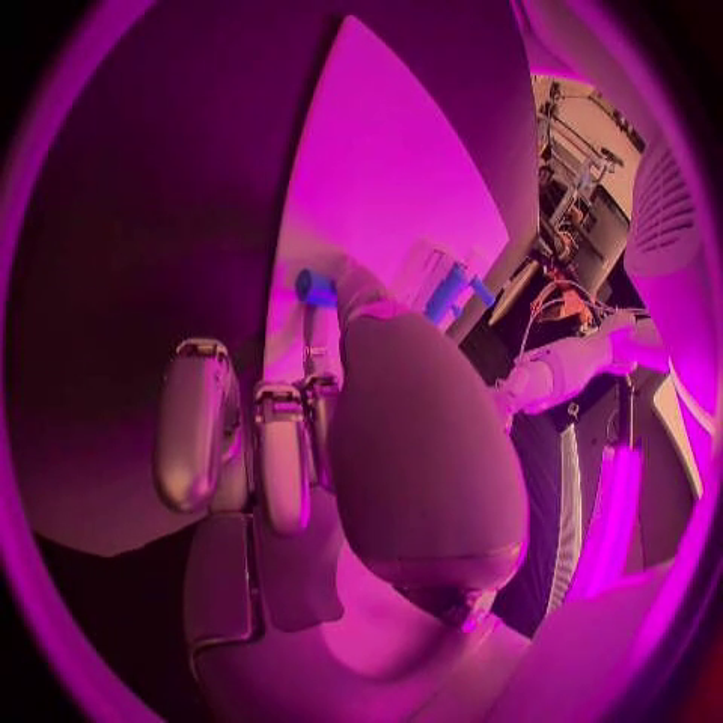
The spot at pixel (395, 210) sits 11.0cm from the camera.
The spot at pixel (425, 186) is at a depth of 10.8cm.
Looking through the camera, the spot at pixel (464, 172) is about 11.7cm away.
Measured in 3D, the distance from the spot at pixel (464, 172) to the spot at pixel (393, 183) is 7.6cm.
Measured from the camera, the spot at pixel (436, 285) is 17.9cm away.
